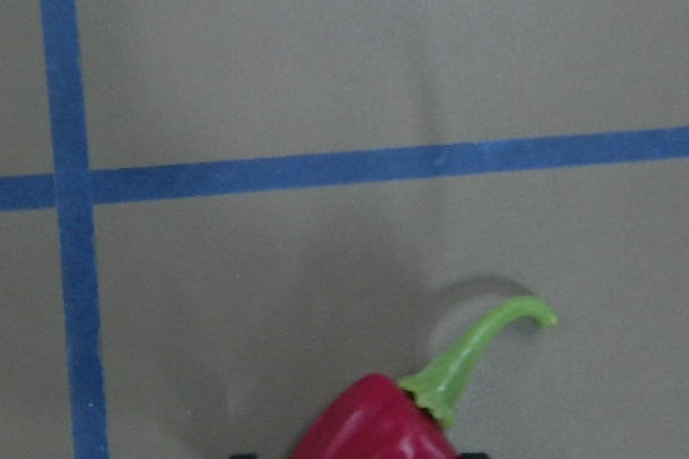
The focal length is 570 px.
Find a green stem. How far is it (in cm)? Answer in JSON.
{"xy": [436, 388], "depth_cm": 16.3}
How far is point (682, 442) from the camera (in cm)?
18.0
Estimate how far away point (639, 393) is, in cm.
17.9
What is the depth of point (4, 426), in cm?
16.2
